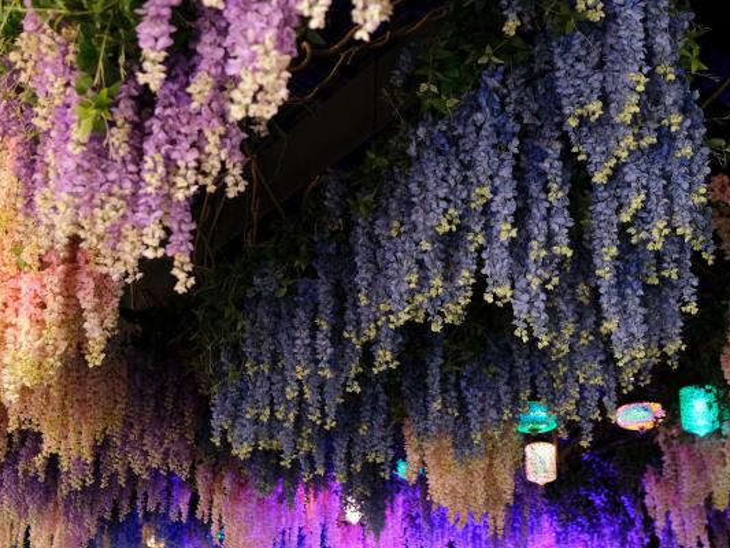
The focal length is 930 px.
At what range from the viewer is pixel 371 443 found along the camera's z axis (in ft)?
18.4

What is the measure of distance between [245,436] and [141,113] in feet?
8.88

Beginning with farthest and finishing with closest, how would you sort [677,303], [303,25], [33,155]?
[677,303]
[33,155]
[303,25]

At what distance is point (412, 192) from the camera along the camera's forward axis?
359 cm

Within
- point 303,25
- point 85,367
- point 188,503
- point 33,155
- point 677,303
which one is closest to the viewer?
point 303,25

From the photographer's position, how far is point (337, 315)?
15.3 feet

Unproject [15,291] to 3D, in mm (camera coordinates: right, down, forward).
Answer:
(-1360, 67, 3590)

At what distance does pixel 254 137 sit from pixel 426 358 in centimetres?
158

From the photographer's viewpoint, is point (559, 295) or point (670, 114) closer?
point (670, 114)

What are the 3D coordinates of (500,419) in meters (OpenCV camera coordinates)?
(0.76, 0.82, 5.28)

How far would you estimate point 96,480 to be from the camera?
7817mm

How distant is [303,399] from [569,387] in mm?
1472

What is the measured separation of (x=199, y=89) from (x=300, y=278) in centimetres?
232

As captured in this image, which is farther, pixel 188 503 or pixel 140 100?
pixel 188 503

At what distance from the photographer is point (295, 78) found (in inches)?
223

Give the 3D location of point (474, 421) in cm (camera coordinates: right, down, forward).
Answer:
(62, 83, 530)

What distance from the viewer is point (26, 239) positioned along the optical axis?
3.35 m

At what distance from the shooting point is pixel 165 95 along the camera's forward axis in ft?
8.60

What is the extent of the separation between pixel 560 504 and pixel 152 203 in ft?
24.2

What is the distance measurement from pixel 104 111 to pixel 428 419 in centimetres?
344

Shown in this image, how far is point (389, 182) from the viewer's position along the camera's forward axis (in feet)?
13.0

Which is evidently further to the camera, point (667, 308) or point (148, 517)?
point (148, 517)

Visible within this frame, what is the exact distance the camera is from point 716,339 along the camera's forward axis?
5.39 m
